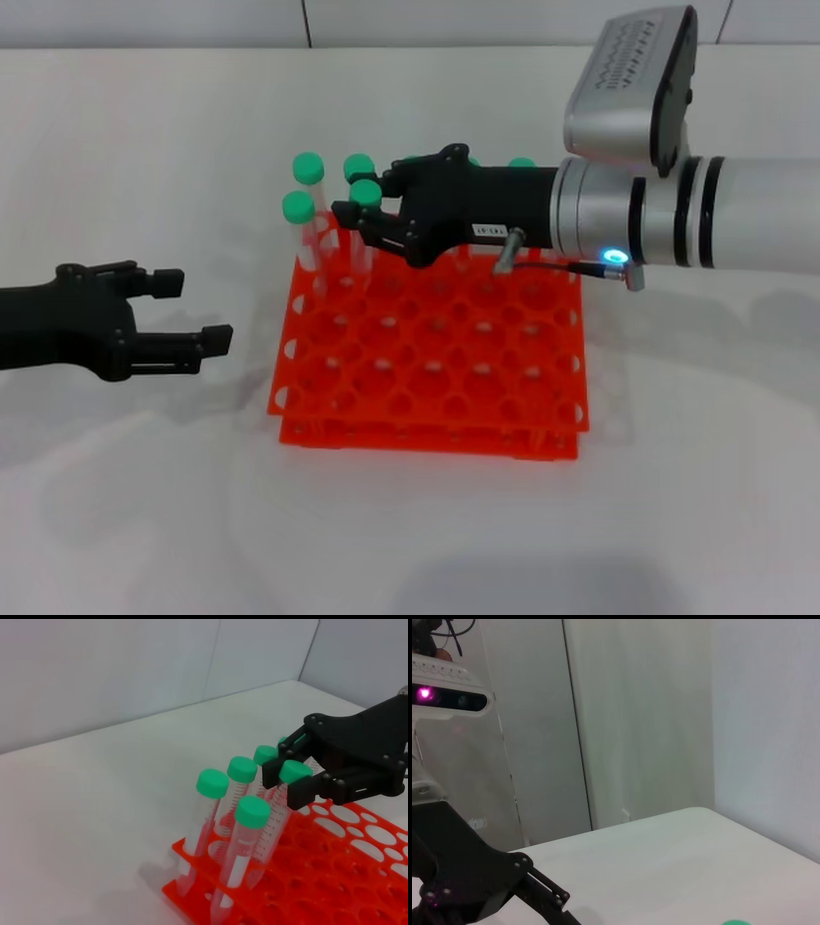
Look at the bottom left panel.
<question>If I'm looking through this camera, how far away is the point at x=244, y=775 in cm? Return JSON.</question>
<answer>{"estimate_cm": 27.5}</answer>
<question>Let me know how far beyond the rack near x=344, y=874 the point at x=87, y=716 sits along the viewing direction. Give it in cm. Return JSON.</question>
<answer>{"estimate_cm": 18.3}</answer>
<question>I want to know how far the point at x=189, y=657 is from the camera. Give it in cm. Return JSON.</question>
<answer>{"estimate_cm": 60.9}</answer>
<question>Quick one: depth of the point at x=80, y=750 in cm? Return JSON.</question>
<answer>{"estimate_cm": 46.0}</answer>
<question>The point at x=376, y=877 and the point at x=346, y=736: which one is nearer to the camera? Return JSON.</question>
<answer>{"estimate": "point at x=346, y=736"}</answer>
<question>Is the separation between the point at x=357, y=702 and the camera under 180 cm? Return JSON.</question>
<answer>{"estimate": true}</answer>
